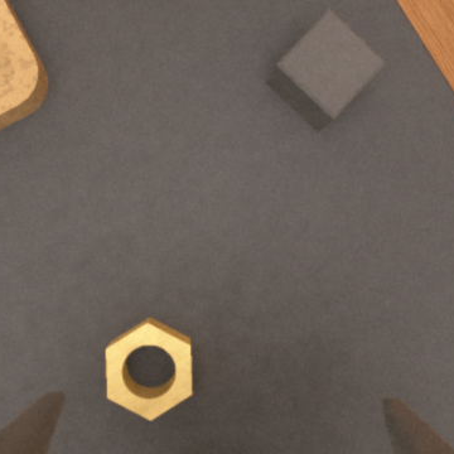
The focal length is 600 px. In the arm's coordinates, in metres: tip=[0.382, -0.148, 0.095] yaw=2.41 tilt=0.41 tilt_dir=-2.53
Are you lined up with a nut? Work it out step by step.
Nut: at (136, 392)
Where the gripper would land: (212, 359)
Gap right in the picture: about -0.025 m
Gap up in the picture: about -0.009 m
Picture right, in the arm's axes = (cos(yaw), sin(yaw)) = (cos(2.41), sin(2.41)) = (-0.744, 0.668)
Picture up, in the arm's axes = (-sin(yaw), cos(yaw)) = (-0.668, -0.744)
Move = gap right * picture right + gap up * picture up = -0.025 * (-0.744, 0.668) + (-0.009) * (-0.668, -0.744) = (0.025, -0.010) m
Target = tip + move = (0.382, -0.148) + (0.025, -0.010) = (0.407, -0.158) m
Length of the move = sqrt(0.025^2 + (-0.010)^2) = 0.027 m
Lined up (within 0.02 m)? 0.027 >= 0.02, so no
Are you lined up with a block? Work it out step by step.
Block: at (324, 71)
Where the gripper would land: (212, 359)
Gap right in the picture: about 0.032 m
Gap up in the picture: about 0.089 m
Picture right, in the arm's axes = (cos(yaw), sin(yaw)) = (cos(2.41), sin(2.41)) = (-0.744, 0.668)
Picture up, in the arm's axes = (-sin(yaw), cos(yaw)) = (-0.668, -0.744)
Move = gap right * picture right + gap up * picture up = 0.032 * (-0.744, 0.668) + 0.089 * (-0.668, -0.744) = (-0.083, -0.045) m
Target = tip + move = (0.382, -0.148) + (-0.083, -0.045) = (0.299, -0.193) m
Length of the move = sqrt((-0.083)^2 + (-0.045)^2) = 0.094 m
Lined up (within 0.02 m)? 0.094 >= 0.02, so no
